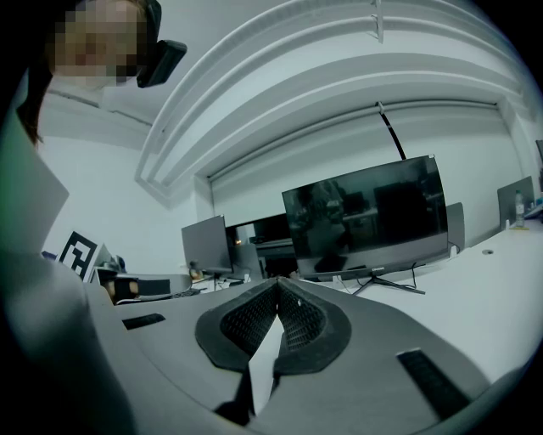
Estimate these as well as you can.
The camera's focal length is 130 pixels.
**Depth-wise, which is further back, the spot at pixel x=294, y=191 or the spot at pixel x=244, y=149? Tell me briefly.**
the spot at pixel x=244, y=149

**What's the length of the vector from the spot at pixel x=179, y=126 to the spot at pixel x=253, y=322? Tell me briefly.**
Best guess: 129.4 cm.

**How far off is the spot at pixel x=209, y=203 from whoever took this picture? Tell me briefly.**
Roughly 126.0 cm.

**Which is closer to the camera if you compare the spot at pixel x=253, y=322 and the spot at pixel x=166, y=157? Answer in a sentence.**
The spot at pixel x=253, y=322 is in front.

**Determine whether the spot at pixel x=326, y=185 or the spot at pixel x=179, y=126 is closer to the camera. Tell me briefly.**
Going with the spot at pixel x=326, y=185.

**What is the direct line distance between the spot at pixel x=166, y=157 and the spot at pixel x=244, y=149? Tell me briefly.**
Around 87.9 cm.

